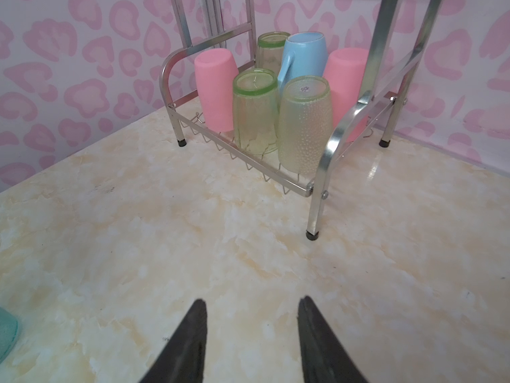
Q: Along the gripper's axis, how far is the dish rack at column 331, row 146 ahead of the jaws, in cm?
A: Close to 14.5 centimetres.
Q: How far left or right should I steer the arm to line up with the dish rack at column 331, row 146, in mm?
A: Probably 81 millimetres to the right.
